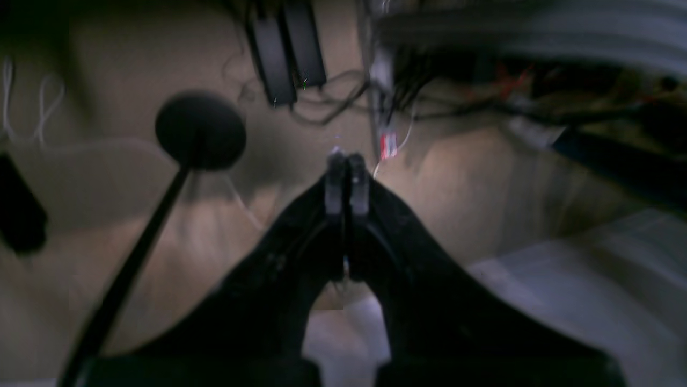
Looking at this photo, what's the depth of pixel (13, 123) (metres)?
0.563m

